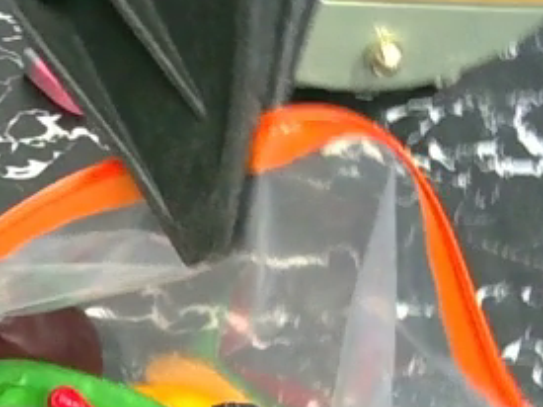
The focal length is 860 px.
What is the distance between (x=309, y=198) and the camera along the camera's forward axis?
207 mm

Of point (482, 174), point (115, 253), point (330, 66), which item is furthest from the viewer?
point (482, 174)

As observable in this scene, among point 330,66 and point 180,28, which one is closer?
point 180,28

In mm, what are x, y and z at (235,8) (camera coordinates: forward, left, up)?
(187, 8, 40)

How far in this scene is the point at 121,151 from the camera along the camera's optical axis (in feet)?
0.662

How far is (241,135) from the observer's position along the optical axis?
194mm

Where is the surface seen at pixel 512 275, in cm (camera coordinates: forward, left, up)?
(57.2, -14.8, -4.7)

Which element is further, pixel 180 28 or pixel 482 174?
pixel 482 174

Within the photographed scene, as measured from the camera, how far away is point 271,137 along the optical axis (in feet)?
0.653

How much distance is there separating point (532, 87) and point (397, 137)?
0.130 metres

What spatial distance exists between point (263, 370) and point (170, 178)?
0.059 metres

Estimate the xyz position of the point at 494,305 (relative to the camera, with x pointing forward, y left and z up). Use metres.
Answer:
(0.553, -0.134, -0.064)

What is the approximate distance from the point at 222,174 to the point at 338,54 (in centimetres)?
37.5

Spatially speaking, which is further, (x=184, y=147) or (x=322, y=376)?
(x=322, y=376)

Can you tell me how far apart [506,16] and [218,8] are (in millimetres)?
418

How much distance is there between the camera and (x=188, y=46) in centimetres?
19.3

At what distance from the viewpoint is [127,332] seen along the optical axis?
8.82 inches

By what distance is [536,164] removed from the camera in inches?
25.03

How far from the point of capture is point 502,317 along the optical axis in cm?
55.0

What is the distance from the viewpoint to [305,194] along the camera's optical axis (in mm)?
206

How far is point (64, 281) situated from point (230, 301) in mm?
42

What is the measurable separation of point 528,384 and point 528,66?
0.876 feet

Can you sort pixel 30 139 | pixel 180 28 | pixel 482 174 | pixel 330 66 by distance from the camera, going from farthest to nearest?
1. pixel 482 174
2. pixel 330 66
3. pixel 30 139
4. pixel 180 28
